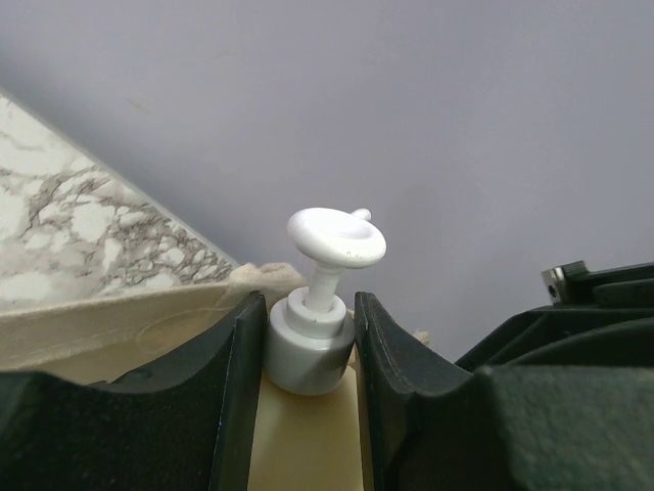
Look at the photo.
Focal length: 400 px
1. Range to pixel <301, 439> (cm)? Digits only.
14.1
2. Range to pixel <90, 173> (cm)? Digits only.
47.9
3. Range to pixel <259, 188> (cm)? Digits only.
51.1
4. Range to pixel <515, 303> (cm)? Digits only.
52.1
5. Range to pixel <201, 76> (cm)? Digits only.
43.8
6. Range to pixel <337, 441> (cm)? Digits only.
14.4
